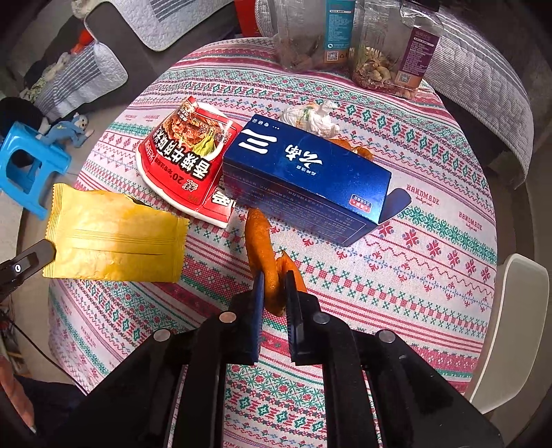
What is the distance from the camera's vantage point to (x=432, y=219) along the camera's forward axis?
0.542ft

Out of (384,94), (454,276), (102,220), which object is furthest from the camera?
(384,94)

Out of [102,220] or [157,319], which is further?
[157,319]

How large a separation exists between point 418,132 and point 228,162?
20.6cm

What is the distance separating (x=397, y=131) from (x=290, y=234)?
164 mm

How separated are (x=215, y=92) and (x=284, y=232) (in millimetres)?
215

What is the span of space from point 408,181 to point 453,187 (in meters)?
0.064

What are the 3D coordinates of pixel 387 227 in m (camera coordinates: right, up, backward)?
(0.099, -0.002, -0.170)

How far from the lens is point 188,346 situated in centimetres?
6.5

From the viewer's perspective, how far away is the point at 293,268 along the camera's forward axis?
130 millimetres

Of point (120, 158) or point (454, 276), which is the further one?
point (120, 158)

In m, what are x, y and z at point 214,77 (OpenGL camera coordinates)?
(-0.090, 0.216, -0.245)

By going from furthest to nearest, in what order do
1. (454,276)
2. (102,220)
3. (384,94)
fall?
(384,94) → (454,276) → (102,220)

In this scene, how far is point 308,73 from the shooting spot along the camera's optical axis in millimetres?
233

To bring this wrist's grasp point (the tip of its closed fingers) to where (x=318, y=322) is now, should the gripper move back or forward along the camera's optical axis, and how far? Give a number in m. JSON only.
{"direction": "back", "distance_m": 0.052}

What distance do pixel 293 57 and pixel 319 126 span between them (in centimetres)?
13.2

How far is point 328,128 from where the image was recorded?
0.184 metres

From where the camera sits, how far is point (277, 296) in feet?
0.381

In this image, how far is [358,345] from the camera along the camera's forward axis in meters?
0.068

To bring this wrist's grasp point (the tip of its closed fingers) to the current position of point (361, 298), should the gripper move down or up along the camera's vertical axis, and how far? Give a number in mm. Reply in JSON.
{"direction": "down", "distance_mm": 24}

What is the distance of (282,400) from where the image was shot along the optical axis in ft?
0.444

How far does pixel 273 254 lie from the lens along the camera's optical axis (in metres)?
0.129

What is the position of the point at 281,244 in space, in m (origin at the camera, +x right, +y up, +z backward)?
(0.005, -0.017, -0.177)

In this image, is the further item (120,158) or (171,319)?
(120,158)

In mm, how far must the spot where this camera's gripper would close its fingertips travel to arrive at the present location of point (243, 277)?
53

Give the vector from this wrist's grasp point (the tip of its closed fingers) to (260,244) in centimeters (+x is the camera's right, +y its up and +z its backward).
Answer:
(-1.1, 2.4, -0.2)

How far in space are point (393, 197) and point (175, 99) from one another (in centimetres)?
30.5
